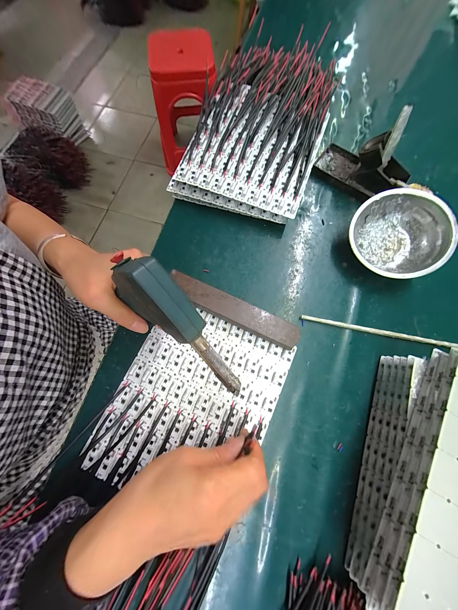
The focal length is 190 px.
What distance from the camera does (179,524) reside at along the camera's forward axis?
5.75 inches

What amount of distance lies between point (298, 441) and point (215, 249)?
29.3 cm

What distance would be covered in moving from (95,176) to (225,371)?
1419 millimetres

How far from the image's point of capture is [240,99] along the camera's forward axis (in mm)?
337

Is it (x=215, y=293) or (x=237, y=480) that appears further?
(x=215, y=293)

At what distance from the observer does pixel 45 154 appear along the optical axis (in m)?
0.943

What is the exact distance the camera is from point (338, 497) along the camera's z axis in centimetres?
23.5

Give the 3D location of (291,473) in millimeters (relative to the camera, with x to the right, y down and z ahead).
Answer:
(77, 208, 241)

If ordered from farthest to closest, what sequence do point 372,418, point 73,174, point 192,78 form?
1. point 73,174
2. point 192,78
3. point 372,418

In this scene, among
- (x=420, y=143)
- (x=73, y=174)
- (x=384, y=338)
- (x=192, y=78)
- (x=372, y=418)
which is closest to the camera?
(x=372, y=418)

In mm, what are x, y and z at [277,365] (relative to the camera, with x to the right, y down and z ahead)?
(68, 84, 271)

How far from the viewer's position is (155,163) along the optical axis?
117.9 cm

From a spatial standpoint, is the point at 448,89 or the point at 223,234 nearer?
the point at 223,234

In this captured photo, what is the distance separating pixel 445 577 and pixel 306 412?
0.145 meters

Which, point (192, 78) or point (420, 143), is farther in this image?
point (192, 78)

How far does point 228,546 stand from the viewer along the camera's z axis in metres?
0.223

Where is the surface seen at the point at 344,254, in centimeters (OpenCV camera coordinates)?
(18.5, -8.1, 31.2)

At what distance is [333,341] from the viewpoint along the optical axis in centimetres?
27.8

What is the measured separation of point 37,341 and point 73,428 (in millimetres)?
127

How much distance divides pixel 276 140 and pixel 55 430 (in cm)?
55.7

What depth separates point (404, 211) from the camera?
0.968ft

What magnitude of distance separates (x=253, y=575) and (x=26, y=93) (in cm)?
192.4

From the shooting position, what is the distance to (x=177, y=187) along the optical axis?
319mm
